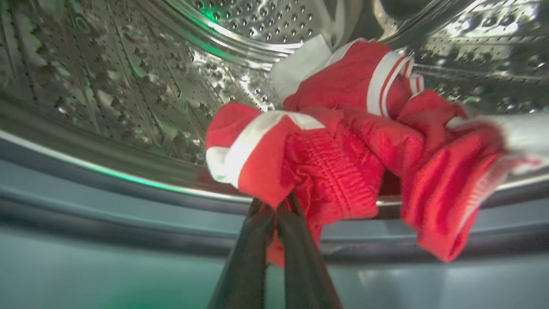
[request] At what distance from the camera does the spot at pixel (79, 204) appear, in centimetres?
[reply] 10.6 cm
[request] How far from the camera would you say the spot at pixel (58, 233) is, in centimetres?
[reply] 9.6 cm
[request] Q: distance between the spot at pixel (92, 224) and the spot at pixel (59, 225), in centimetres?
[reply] 1.3 cm
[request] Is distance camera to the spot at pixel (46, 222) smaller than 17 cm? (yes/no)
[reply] yes
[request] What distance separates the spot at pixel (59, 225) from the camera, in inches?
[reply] 3.8 in
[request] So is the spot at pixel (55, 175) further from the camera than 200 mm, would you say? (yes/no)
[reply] no
